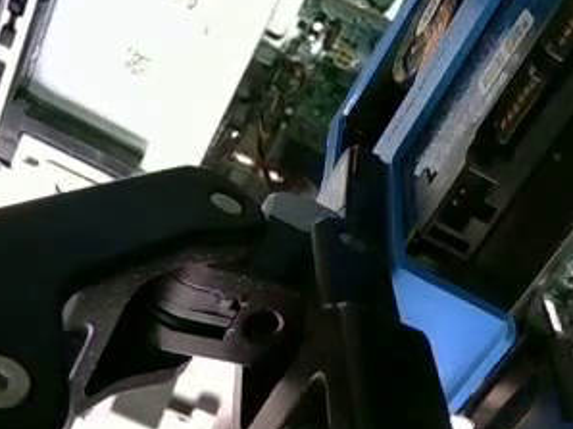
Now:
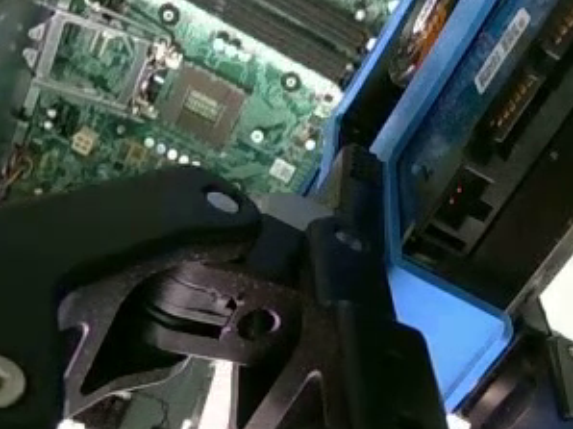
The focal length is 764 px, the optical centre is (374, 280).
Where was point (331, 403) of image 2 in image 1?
on the gripper
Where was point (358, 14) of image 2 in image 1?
out of view
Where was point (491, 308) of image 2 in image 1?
moved
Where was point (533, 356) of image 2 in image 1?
on the gripper
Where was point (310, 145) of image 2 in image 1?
out of view
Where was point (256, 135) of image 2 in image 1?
hidden
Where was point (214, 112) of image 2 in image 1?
hidden
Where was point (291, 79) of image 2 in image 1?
out of view
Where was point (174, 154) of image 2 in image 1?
hidden
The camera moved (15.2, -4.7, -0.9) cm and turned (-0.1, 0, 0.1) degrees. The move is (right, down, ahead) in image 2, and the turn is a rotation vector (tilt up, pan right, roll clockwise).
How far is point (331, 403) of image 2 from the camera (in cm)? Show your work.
Match in image 1: it moves with the camera, so can't triangulate
Estimated depth ~ 8.8 cm
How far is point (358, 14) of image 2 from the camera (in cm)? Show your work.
Match in image 1: out of view, so can't triangulate
Estimated depth ~ 40.1 cm
